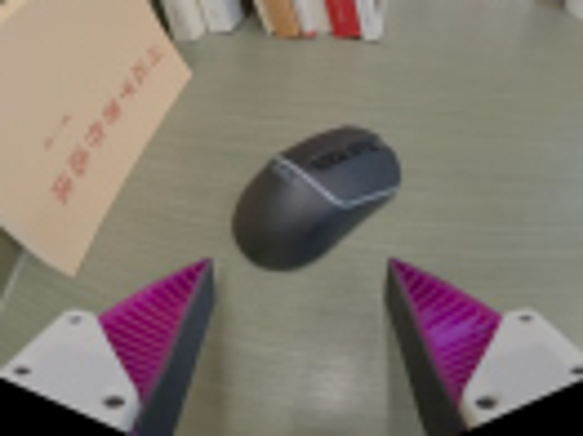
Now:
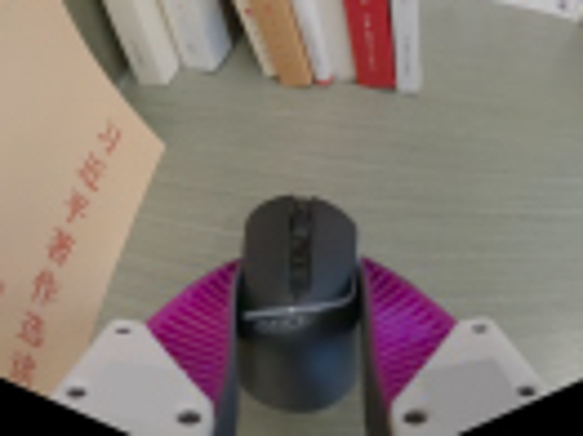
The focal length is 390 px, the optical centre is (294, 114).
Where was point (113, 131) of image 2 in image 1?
[157, 51]
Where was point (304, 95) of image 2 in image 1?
[295, 45]
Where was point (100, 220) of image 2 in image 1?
[141, 105]
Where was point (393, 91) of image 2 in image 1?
[360, 40]
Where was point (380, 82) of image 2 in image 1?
[349, 33]
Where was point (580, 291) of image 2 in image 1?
[517, 168]
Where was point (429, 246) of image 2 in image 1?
[378, 127]
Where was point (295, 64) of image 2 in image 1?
[286, 19]
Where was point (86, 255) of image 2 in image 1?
[129, 125]
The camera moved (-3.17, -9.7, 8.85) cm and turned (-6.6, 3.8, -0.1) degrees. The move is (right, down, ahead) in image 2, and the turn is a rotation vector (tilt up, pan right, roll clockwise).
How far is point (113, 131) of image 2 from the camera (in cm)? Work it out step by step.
Same point in image 1: (157, 51)
Lens distortion: too large to triangulate
Estimated depth ≈ 20.5 cm
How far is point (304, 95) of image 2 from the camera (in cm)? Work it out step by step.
Same point in image 1: (295, 45)
Lens distortion: small
Corrected for the turn = (295, 45) rotated by (6.6, -3.8, 0.1) degrees = (269, -3)
Shift in y = -3 - 95 = -98 px
Pixels from centre = -3 - 114 = -117 px
Depth = (focal length × move down - pixels from centre × move ahead) / shift = (390 × (-9.7) - (-117) × 8.85) / (-98) = (-3783 - (-1035.45)) / (-98) = -2747.55 / (-98) = 28.0 cm
